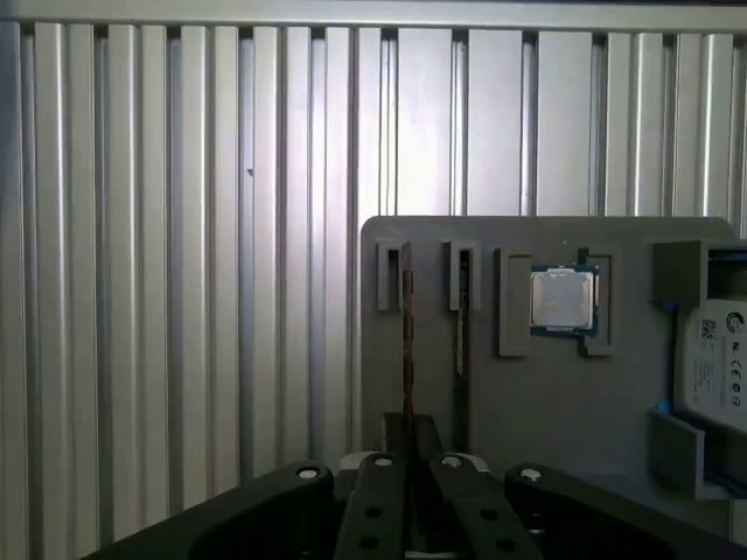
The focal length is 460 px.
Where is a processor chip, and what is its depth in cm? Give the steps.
Pixel: (564, 291)
Edge pixels: (564, 266), (564, 335)
Span in pixels = 335 - 266 = 69 px
Physical span ≈ 3.7 cm
Distance from the camera = focal length * physical span / span in pixels = 460 * 3.7 / 69 = 24.7 cm
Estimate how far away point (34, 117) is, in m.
0.25
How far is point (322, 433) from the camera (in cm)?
25.9
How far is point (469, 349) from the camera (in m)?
0.25
